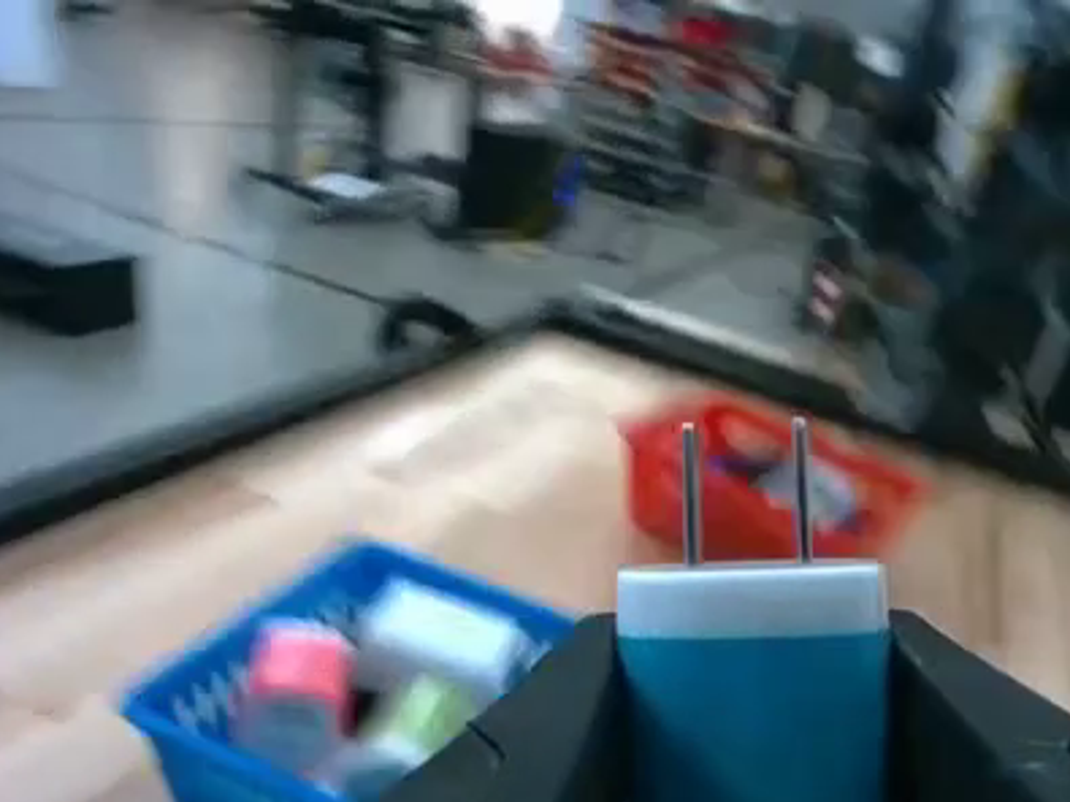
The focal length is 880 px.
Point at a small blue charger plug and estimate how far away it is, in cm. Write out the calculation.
Position in the image: (754, 638)
Edge pixels: (624, 668), (887, 665)
Size in pixels = sqrt((887 - 624)^2 + (668 - 665)^2) = 263 px
Actual size ≈ 2.7 cm
Depth = focal length * actual size / size in pixels = 880 * 2.7 / 263 = 9.0 cm
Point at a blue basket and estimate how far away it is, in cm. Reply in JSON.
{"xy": [247, 797], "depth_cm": 23.4}
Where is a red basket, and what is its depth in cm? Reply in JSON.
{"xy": [749, 518], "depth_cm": 46.3}
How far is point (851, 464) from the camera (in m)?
0.529
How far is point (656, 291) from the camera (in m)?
3.928
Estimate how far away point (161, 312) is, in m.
2.754
